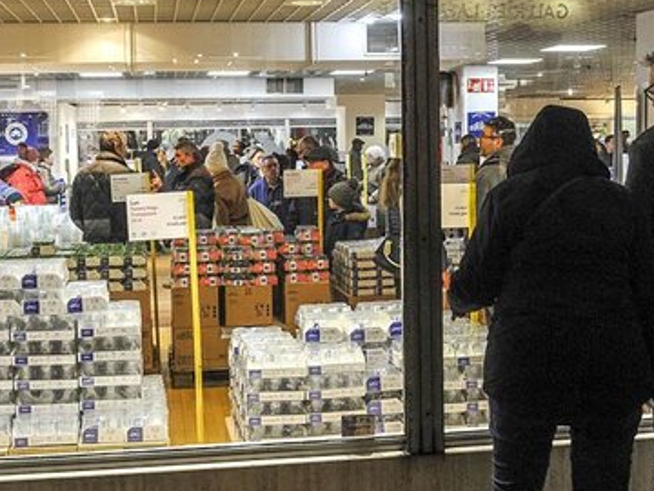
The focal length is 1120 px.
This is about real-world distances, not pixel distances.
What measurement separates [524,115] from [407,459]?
1402 cm

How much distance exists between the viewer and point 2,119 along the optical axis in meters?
17.8

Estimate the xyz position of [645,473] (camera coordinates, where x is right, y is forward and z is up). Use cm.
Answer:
(111, 391, -79)

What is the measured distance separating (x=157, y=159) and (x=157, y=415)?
893 centimetres

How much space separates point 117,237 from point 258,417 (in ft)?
10.9

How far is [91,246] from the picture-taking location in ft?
24.4

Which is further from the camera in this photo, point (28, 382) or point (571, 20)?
point (571, 20)

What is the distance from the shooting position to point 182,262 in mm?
7371

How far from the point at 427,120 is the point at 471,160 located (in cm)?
533

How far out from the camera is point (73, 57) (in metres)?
9.96

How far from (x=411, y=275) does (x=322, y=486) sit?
0.75 m

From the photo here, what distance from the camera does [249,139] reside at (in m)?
16.4

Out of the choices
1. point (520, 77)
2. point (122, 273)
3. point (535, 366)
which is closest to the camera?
point (535, 366)

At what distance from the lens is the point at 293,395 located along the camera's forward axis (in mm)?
4776

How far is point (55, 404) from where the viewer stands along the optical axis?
16.0 feet

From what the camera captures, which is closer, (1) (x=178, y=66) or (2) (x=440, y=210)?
(2) (x=440, y=210)

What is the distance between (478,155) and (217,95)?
23.3 feet

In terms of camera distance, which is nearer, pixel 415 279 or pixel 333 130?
pixel 415 279

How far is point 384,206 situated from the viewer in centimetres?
826

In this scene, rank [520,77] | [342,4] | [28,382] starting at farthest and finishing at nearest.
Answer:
[520,77] > [342,4] > [28,382]

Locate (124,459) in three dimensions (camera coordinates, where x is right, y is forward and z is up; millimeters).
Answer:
(-653, 3561, -688)

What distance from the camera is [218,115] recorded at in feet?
53.7

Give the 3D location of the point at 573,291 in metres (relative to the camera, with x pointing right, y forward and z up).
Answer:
(0.64, 2.93, -0.12)
